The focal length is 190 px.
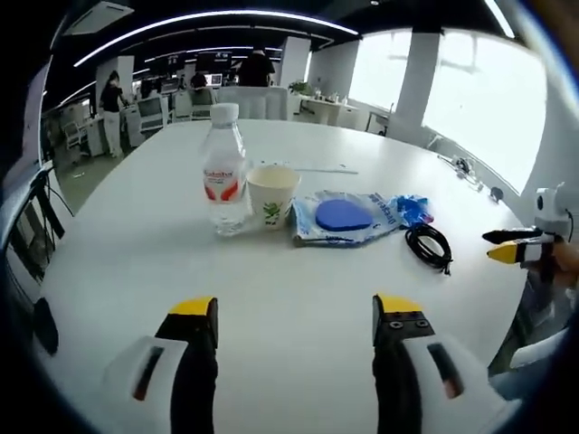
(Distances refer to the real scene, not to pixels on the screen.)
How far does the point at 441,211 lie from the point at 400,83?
10.767ft

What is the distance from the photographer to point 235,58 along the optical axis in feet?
7.637

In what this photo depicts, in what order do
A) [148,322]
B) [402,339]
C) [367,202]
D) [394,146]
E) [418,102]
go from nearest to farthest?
[402,339] → [148,322] → [367,202] → [394,146] → [418,102]

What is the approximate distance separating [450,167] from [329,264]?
137.6 cm

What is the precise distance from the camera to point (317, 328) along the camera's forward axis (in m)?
0.180

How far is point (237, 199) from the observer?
0.232 meters

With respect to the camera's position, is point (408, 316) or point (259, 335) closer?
point (408, 316)

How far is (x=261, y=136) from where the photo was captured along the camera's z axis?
65.9 cm

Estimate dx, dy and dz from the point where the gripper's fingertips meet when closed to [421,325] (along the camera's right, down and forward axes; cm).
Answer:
(6.4, 0.4, -5.8)

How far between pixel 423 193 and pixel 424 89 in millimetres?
2664

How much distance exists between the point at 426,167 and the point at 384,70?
3298 millimetres

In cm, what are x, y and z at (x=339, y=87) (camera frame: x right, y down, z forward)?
(114.5, -330.0, 402.5)

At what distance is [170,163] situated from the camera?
16.70 inches

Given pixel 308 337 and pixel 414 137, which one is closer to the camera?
pixel 308 337

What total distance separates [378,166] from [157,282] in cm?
66.6

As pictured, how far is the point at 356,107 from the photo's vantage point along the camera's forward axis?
3529 mm

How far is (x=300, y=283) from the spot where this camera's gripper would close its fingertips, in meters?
0.106

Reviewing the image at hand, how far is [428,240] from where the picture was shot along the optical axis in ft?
1.062

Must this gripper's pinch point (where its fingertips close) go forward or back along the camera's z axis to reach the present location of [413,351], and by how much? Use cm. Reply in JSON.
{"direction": "back", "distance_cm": 7.4}

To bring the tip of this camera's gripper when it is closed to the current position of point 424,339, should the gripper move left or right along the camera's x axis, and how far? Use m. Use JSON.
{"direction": "right", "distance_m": 0.059}

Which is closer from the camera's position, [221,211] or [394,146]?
[221,211]

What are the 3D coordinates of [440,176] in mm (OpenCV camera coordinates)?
(704, -186, 716)

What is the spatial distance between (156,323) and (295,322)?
6.32 inches

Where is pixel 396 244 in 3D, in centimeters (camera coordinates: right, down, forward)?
(18.1, 5.3, 30.4)

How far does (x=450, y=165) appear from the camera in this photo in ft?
3.470

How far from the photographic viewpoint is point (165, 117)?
199.9 centimetres

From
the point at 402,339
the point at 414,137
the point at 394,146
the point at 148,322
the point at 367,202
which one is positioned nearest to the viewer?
the point at 402,339
